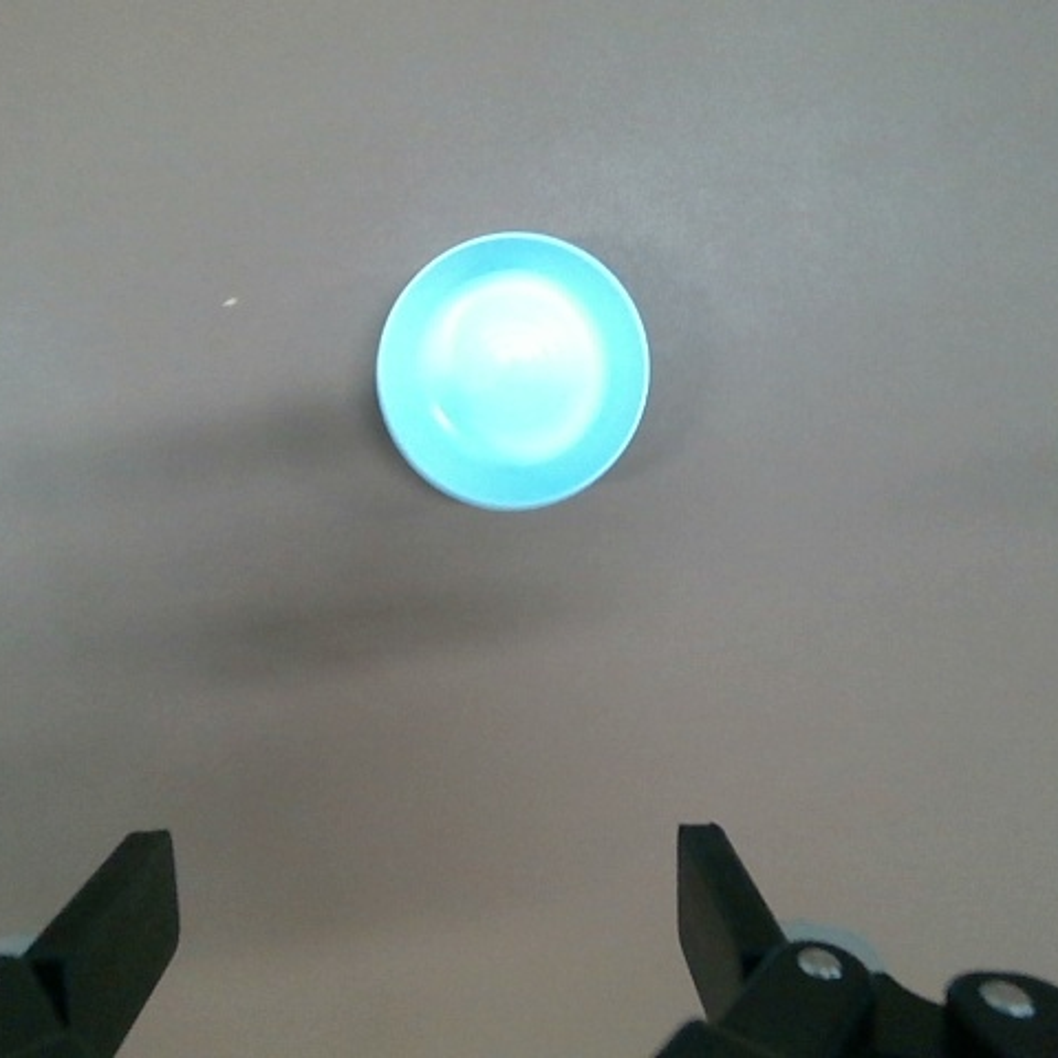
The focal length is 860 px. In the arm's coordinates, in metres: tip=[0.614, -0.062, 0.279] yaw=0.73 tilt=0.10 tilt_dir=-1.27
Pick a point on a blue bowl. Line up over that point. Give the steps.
Blue bowl: at (514, 351)
Spot straight below the gripper: (480, 534)
Gap right in the image ≈ 0.018 m
Gap up in the image ≈ 0.092 m
Image right, in the arm's axes = (cos(yaw), sin(yaw)) = (cos(0.73), sin(0.73)) = (0.745, 0.667)
Image up, in the arm's axes = (-sin(yaw), cos(yaw)) = (-0.667, 0.745)
Move = gap right * image right + gap up * image up = 0.018 * (0.745, 0.667) + 0.092 * (-0.667, 0.745) = (-0.048, 0.081) m
Target = tip + move = (0.614, -0.062) + (-0.048, 0.081) = (0.566, 0.019) m
Length of the move = sqrt((-0.048)^2 + 0.081^2) = 0.094 m
Already lined up (within 0.02 m)? 0.094 >= 0.02, so no
